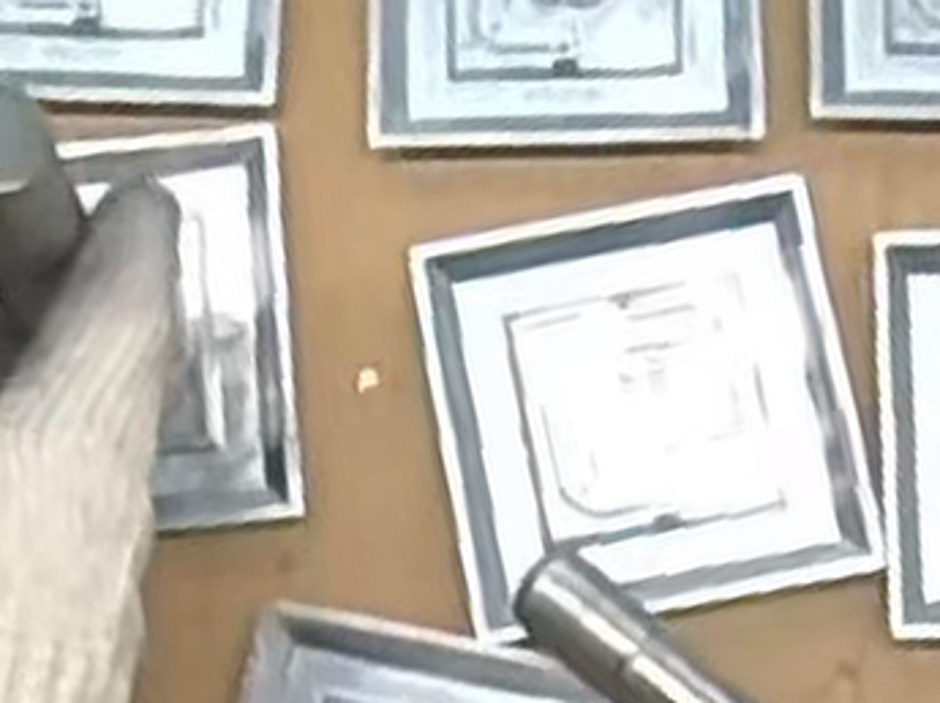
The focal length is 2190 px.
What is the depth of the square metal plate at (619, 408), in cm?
48.5
